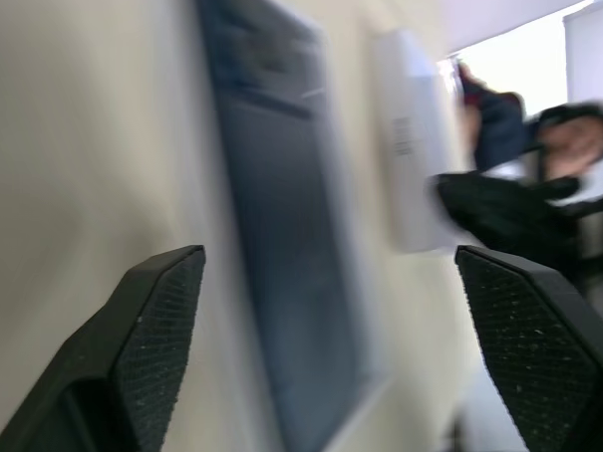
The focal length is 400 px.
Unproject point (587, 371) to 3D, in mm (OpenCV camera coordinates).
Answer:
(43, 22, 59)

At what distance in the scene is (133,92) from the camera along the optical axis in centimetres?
12.2

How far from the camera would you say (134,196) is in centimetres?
11.7

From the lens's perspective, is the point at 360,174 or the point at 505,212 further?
the point at 360,174

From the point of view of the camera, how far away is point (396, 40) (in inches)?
13.19

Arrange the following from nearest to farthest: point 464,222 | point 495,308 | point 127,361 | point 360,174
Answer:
point 127,361
point 495,308
point 464,222
point 360,174

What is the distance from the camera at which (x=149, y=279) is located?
7.2cm

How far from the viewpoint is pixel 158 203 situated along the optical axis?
123 millimetres

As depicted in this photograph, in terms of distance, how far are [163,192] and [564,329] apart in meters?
0.110

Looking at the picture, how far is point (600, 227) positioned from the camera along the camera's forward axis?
0.553 ft

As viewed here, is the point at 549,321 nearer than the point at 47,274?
Yes

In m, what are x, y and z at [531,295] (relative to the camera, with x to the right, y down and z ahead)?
(0.042, 0.013, 0.071)

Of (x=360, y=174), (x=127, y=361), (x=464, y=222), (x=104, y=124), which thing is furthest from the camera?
(x=360, y=174)

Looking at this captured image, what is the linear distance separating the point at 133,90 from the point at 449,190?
0.418 ft

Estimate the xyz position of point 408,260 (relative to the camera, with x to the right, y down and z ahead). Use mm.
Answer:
(88, 29, 328)

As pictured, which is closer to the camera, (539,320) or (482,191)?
(539,320)

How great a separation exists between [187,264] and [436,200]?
11.8 centimetres

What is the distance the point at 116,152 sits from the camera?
0.114 m

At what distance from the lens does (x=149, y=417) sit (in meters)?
0.066

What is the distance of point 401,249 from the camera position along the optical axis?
12.52 inches

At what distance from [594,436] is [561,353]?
0.012m

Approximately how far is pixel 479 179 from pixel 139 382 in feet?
0.535

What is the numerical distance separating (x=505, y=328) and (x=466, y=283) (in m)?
0.020
